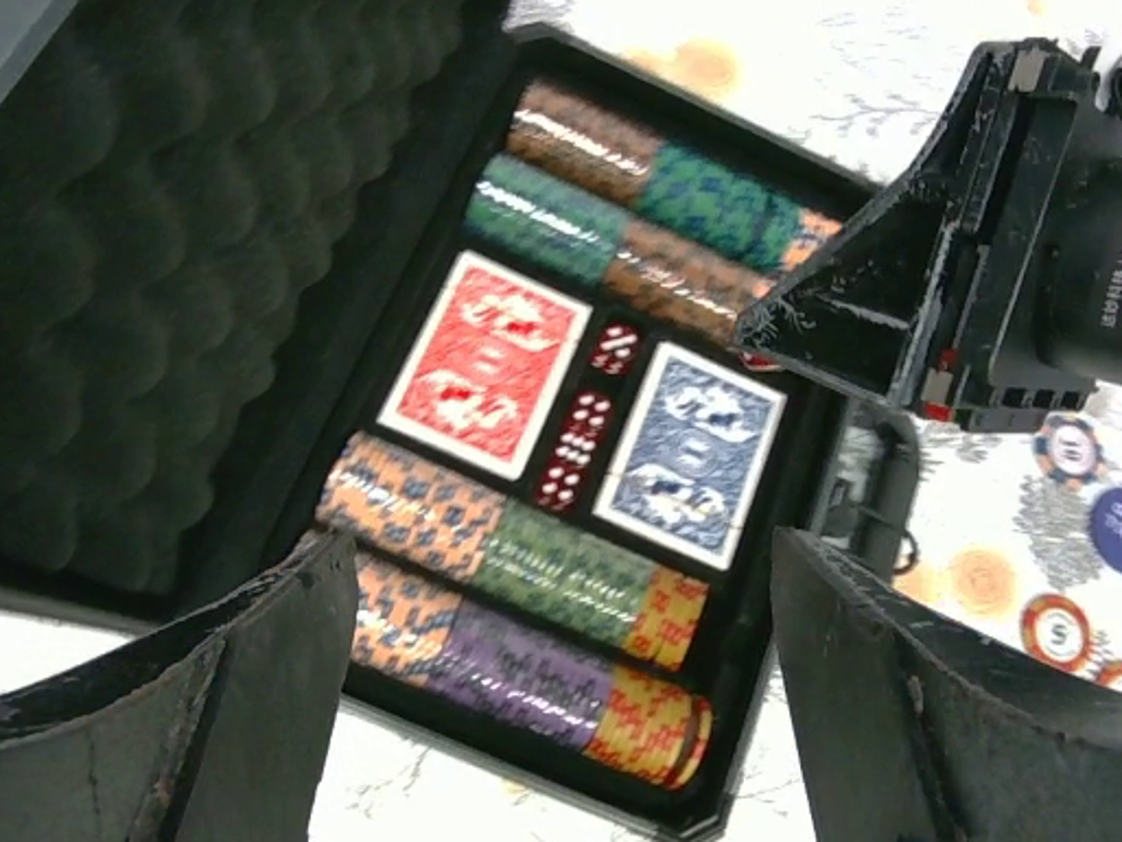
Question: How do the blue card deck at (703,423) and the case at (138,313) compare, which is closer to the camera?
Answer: the case

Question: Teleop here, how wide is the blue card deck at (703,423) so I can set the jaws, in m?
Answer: 0.066 m

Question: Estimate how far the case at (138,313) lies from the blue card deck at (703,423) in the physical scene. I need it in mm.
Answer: 246 mm

